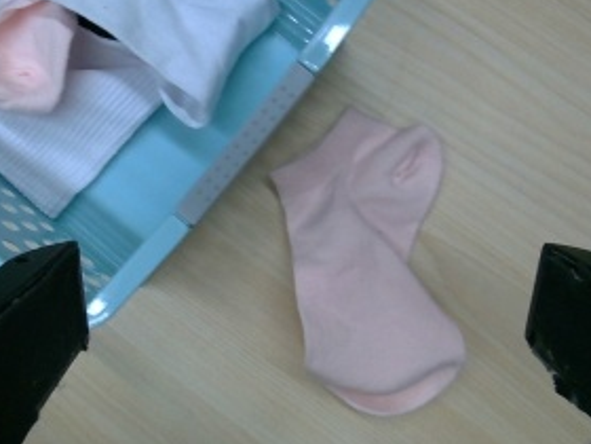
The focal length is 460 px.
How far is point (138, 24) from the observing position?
224mm

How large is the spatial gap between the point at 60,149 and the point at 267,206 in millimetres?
125

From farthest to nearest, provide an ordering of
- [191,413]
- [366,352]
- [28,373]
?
[191,413] → [366,352] → [28,373]

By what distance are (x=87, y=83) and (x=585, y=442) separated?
33.7 centimetres

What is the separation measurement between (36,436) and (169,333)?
10.1 centimetres

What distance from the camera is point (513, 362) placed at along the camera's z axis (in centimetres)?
26.0

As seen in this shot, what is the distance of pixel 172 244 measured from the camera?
0.182 m

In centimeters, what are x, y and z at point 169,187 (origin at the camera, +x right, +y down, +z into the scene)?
(-7.3, -2.0, 26.3)

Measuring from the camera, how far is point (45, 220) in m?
0.249

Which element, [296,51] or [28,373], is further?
[296,51]

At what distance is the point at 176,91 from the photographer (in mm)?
234

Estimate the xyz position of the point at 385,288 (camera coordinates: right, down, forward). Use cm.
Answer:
(4.6, 3.4, 24.0)

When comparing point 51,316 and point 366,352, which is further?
point 366,352

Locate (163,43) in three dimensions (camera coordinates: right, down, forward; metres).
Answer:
(-0.066, -0.090, 0.227)

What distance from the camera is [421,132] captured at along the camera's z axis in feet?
0.864

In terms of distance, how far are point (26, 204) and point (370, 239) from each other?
19.3 centimetres

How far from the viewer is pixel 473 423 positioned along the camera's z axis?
25.8cm

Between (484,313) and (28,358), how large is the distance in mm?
245

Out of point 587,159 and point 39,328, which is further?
point 587,159

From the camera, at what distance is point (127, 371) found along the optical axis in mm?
259

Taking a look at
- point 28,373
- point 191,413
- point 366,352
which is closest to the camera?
point 28,373

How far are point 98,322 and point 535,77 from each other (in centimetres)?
26.4

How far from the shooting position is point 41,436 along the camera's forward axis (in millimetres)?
257
